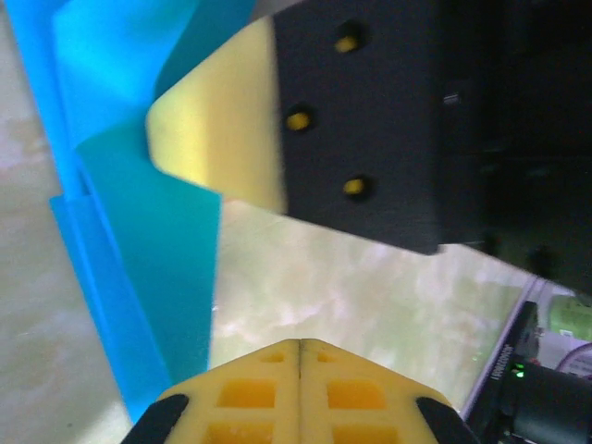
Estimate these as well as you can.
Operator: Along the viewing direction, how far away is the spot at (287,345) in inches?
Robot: 3.4
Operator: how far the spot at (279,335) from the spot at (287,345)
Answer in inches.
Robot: 1.8
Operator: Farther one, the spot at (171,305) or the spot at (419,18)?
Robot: spot at (171,305)
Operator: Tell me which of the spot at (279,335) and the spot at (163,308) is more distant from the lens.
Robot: spot at (279,335)
